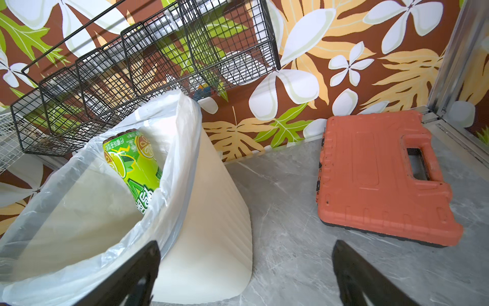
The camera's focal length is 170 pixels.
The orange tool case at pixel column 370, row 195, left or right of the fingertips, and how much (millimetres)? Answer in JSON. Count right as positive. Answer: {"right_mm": 226}
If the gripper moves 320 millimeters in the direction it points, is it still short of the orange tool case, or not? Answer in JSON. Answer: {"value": false}
